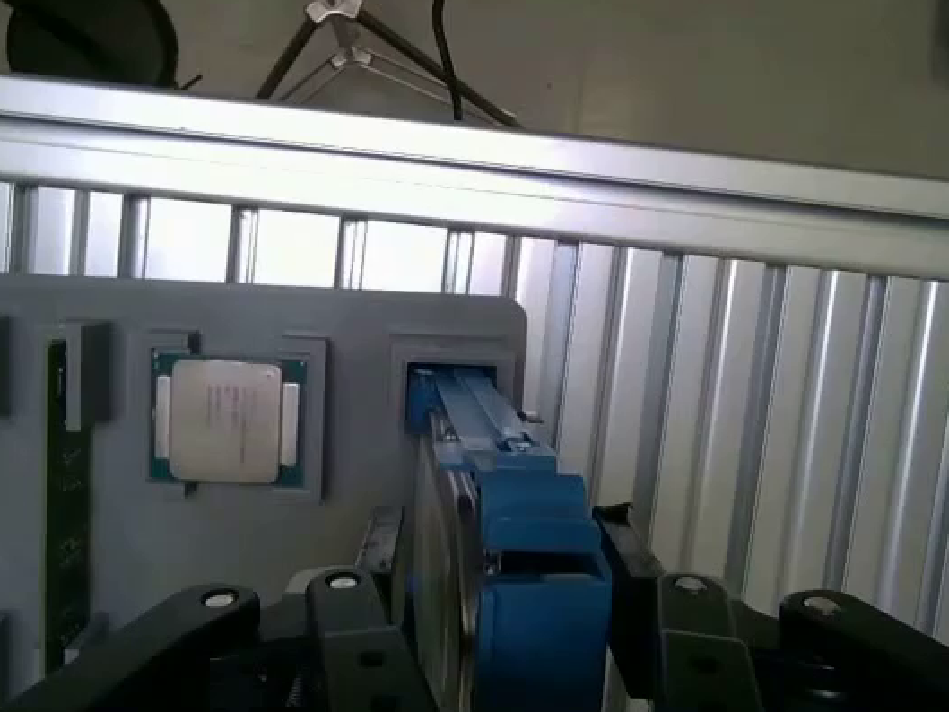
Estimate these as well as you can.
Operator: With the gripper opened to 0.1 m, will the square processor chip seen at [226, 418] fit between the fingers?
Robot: yep
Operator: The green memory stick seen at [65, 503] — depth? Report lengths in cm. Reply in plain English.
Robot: From where the picture was taken, the green memory stick seen at [65, 503] is about 24.1 cm away.
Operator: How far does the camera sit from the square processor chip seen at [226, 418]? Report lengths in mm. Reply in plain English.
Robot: In this image, the depth of the square processor chip seen at [226, 418] is roughly 241 mm.
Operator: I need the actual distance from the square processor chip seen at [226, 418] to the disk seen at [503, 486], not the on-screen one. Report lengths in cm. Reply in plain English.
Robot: Going straight from the square processor chip seen at [226, 418] to the disk seen at [503, 486] covers 13.9 cm.
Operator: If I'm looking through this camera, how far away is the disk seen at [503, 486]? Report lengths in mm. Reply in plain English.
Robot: The disk seen at [503, 486] lies at roughly 130 mm from the camera.
